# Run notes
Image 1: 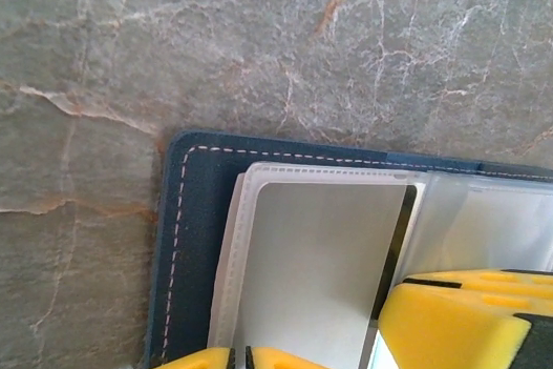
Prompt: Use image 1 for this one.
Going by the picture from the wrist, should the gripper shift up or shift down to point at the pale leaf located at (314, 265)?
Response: Up, in the camera frame.

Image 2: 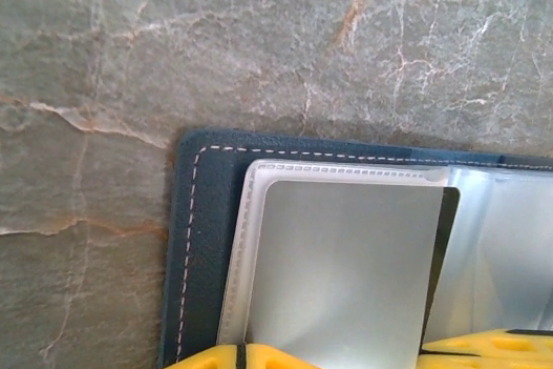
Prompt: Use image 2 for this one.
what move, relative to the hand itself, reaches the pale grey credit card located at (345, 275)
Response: Looks like 2.4 cm to the right, 1.8 cm up and 1.0 cm forward.

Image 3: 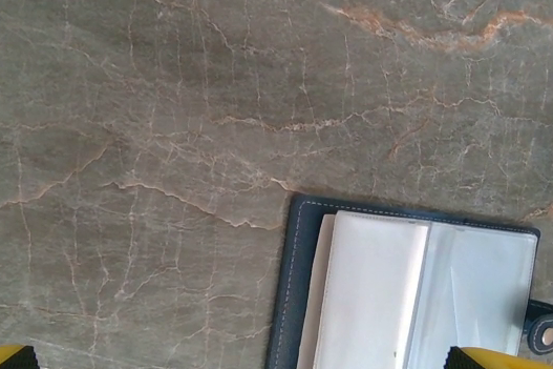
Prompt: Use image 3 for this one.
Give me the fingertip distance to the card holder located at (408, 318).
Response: It's 13.7 cm.

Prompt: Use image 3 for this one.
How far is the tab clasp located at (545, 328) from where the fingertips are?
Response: I estimate 20.2 cm.

